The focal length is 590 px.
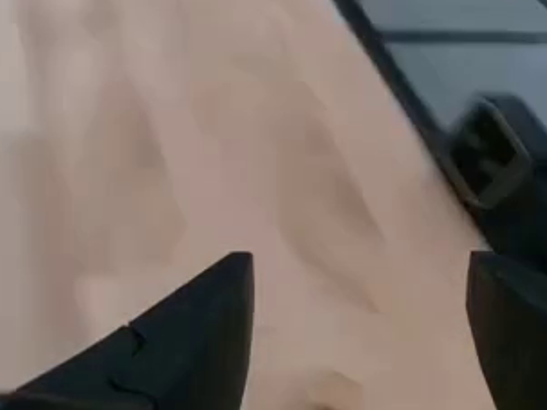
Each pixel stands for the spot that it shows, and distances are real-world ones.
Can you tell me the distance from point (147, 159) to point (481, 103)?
164 mm

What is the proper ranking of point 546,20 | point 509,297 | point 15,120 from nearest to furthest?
1. point 509,297
2. point 15,120
3. point 546,20

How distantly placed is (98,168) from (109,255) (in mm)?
45

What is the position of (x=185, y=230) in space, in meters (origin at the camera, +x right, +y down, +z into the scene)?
(-0.038, 0.011, 0.255)

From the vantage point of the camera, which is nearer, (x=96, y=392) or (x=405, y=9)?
(x=96, y=392)

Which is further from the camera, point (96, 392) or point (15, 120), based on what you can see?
point (15, 120)

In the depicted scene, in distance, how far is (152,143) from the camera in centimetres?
27.9

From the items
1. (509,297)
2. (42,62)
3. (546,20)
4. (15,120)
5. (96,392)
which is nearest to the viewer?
(96,392)

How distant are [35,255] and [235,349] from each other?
165 millimetres

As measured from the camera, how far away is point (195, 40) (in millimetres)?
332

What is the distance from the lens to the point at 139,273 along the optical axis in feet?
0.78

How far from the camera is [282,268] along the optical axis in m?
0.26

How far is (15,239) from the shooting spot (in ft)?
0.77

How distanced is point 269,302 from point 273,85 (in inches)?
5.26

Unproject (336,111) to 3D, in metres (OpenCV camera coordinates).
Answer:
(0.036, -0.053, 0.326)

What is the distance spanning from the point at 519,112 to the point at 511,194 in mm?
41

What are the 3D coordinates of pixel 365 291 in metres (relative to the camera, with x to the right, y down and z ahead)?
(0.041, 0.038, 0.260)

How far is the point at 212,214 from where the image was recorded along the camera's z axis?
0.26 meters

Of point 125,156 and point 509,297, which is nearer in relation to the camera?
point 509,297

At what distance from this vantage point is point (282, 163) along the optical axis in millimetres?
293

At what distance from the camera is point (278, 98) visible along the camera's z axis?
32.0 cm

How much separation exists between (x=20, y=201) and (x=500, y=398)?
209 millimetres

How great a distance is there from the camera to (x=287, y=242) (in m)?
0.27
